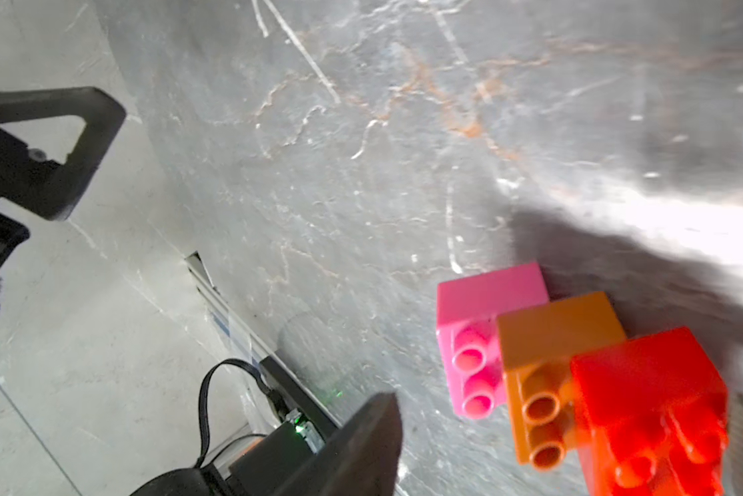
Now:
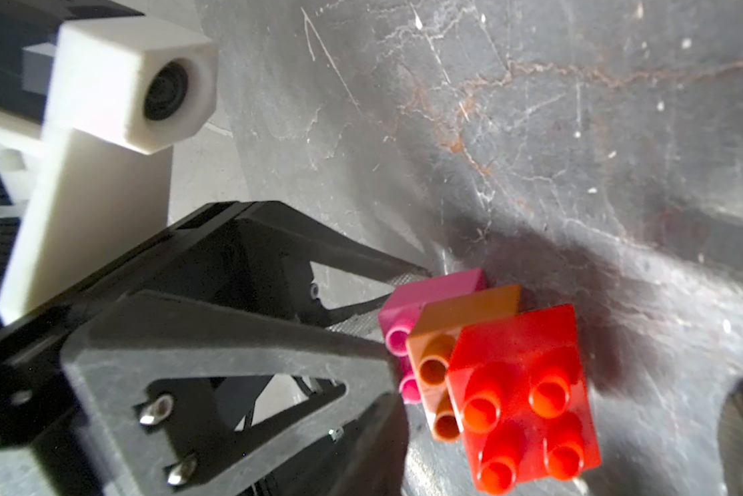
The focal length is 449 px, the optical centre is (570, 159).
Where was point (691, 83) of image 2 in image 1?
out of view
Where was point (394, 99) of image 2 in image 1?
[385, 79]
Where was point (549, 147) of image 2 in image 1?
[598, 131]
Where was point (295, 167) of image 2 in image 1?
[237, 155]
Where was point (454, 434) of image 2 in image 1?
moved
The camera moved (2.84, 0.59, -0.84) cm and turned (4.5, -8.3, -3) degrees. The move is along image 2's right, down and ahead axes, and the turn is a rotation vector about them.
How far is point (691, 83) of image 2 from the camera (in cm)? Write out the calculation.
In image 1: out of view, so can't triangulate
Estimated depth ≈ 8.4 cm
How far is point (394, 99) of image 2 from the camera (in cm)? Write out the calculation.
In image 1: (385, 79)
Lens distortion: small
With the camera's turn undone = (385, 79) rotated by (-4.5, 8.3, 3) degrees = (462, 110)
Shift in x = 462 - 394 = 68 px
Pixels from centre = 462 - 570 = -108 px
Depth = (focal length · move right - pixels from centre · move ahead) / shift = (449 · 2.84 - (-108) · (-0.84)) / 68 = (1275.16 - 90.72) / 68 = 1184.44 / 68 = 17.4 cm
